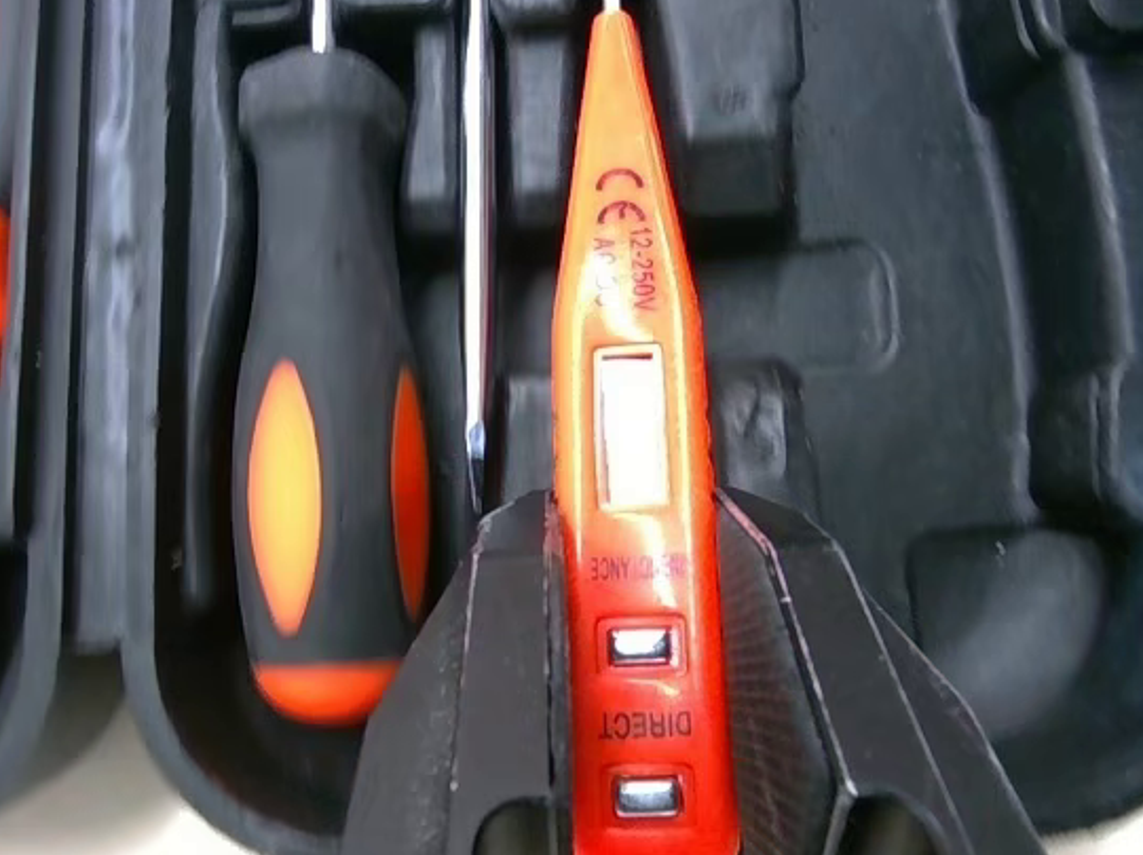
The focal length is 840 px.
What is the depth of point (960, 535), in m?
0.116
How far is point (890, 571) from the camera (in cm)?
11.6
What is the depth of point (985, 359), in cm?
11.9
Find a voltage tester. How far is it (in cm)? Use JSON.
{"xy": [630, 368], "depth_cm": 9.5}
